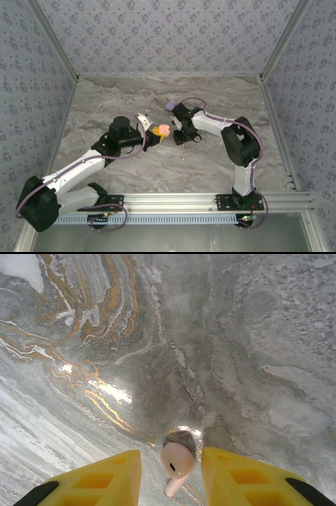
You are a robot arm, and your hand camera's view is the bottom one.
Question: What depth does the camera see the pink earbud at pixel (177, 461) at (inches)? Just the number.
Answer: 3.8

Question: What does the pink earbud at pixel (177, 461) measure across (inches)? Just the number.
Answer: 0.5

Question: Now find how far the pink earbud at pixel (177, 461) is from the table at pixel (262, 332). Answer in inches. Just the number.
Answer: 2.6

